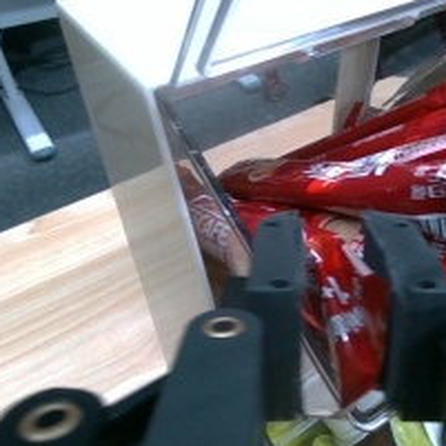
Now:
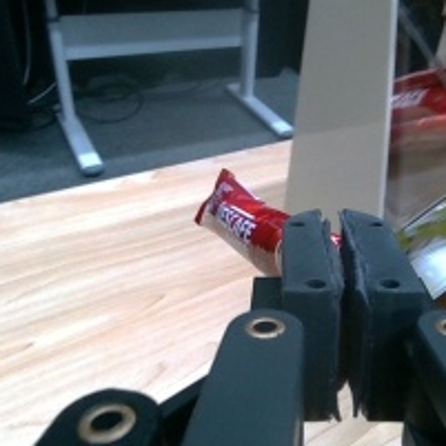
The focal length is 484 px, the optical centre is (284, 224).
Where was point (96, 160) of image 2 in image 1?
[46, 142]
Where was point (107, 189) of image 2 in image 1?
out of view
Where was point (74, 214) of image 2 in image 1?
out of view
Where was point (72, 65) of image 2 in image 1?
[4, 34]
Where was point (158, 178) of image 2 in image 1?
[37, 233]
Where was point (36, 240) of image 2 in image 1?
out of view
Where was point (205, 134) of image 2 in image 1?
hidden
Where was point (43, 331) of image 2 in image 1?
out of view
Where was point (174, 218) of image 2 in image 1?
[51, 294]
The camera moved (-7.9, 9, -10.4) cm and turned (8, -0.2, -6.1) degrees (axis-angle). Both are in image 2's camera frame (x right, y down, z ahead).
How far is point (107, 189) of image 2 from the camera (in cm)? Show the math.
In image 1: out of view, so can't triangulate
Depth by eye ≈ 48.4 cm
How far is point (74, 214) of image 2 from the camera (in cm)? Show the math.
In image 1: out of view, so can't triangulate
Depth by eye ≈ 45.0 cm
